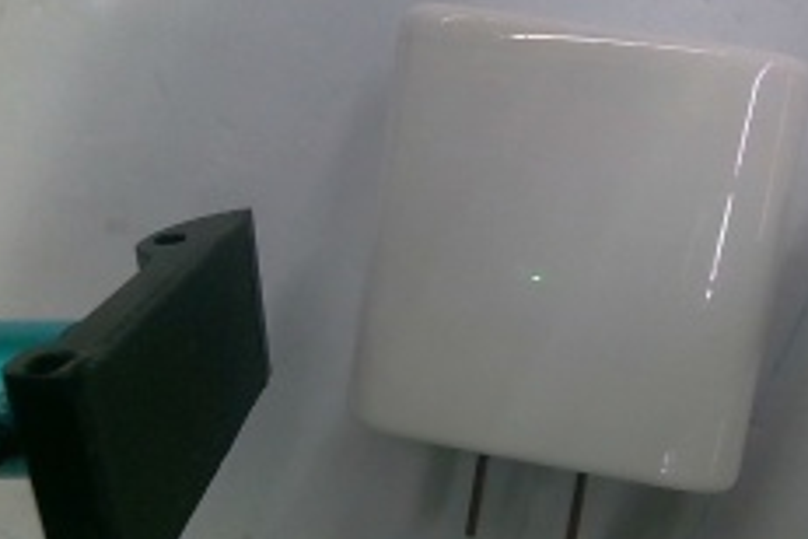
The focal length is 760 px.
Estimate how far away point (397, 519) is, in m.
0.12
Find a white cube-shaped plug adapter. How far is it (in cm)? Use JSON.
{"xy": [592, 145], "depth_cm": 8.2}
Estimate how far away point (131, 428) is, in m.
0.07
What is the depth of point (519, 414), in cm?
8.5
